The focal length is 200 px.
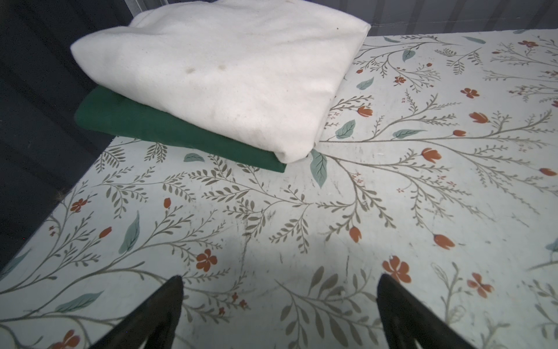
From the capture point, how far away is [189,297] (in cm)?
12.7

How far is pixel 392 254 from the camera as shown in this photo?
13.0 cm

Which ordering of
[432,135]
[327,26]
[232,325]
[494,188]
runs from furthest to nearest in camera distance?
[327,26] → [432,135] → [494,188] → [232,325]

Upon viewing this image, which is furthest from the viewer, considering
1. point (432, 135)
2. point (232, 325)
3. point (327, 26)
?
point (327, 26)

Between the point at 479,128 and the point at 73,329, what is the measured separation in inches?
13.82

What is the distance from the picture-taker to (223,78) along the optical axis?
15.7 centimetres

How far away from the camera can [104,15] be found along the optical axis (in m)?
0.280

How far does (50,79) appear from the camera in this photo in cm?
22.5

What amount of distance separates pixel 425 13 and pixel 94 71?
0.443 m

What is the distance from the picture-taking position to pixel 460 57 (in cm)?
25.4

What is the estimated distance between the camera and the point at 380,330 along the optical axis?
4.29 inches

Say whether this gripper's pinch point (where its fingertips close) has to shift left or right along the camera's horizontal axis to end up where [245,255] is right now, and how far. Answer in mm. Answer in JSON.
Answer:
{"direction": "left", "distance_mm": 23}

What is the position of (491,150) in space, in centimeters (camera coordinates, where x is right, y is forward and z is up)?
(18.4, 16.9, 2.0)

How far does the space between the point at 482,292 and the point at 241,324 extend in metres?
0.143

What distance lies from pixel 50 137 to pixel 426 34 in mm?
550

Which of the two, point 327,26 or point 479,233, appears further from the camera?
point 327,26

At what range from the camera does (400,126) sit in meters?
0.195

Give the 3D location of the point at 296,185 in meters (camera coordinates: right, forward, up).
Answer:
(0.015, 0.168, -0.008)

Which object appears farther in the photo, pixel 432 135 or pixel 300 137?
pixel 432 135

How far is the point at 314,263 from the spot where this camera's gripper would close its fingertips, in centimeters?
4.5

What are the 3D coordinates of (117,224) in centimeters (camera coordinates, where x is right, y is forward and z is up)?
(-13.5, 16.3, -3.8)

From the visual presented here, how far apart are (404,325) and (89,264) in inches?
7.97

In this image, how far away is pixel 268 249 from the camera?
0.140 metres

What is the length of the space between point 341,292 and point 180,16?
0.909 ft

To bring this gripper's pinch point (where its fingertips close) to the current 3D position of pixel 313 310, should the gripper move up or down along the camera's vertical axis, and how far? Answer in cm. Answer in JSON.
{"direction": "down", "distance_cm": 2.5}

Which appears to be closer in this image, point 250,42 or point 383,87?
point 250,42

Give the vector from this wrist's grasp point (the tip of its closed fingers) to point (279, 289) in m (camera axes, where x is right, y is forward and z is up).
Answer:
(0.001, 0.031, -0.017)
